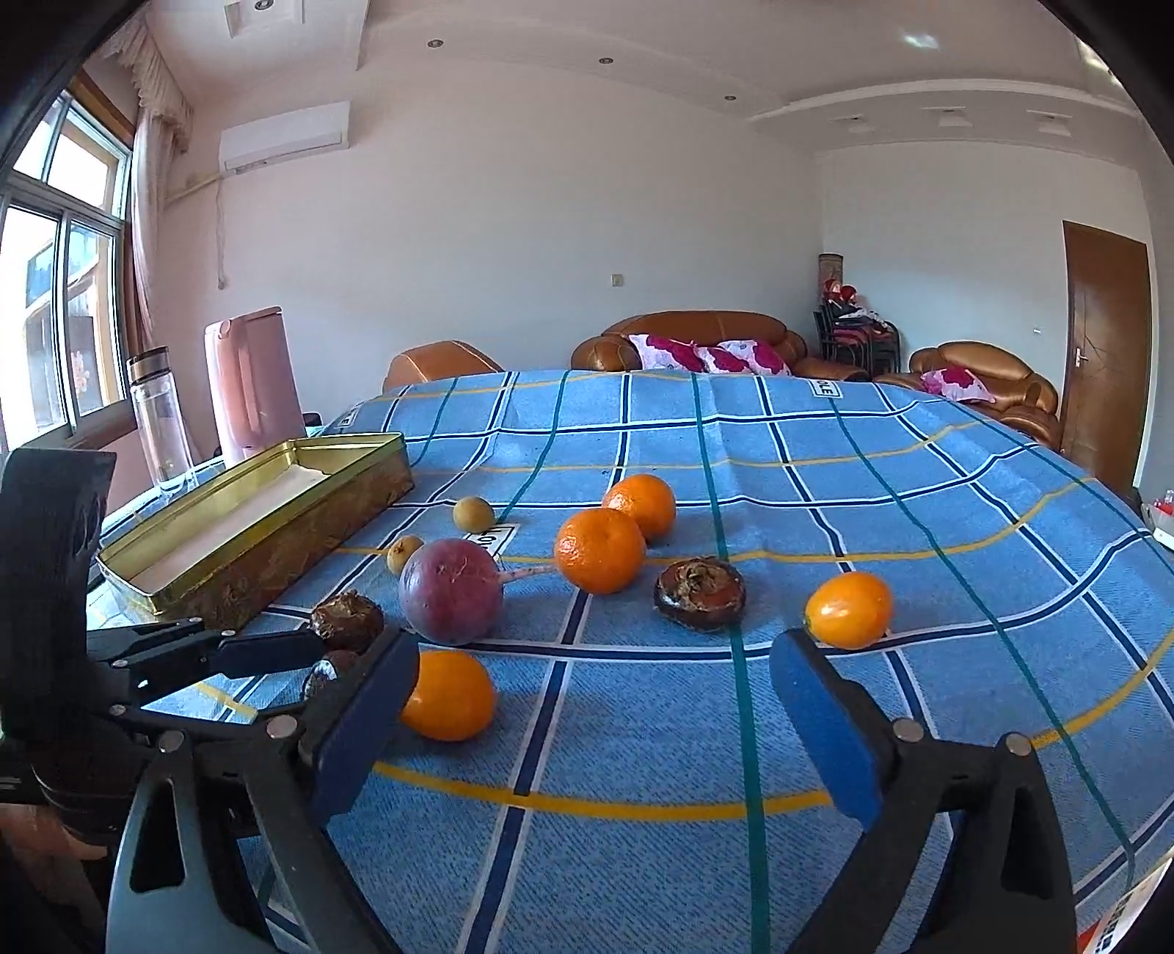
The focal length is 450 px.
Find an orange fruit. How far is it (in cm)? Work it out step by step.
Pixel: (596, 544)
Edge pixels: (559, 529), (639, 569)
Size in the image = √((639 - 559)² + (569 - 529)²) = 89 px
Real size ≈ 4.6 cm
Depth = focal length · real size / size in the image = 450 · 4.6 / 89 = 23.3 cm
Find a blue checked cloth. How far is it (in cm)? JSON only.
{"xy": [637, 800], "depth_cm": 12.7}
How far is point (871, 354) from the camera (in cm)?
313.8
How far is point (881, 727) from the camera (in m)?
0.065
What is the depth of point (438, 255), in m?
2.239
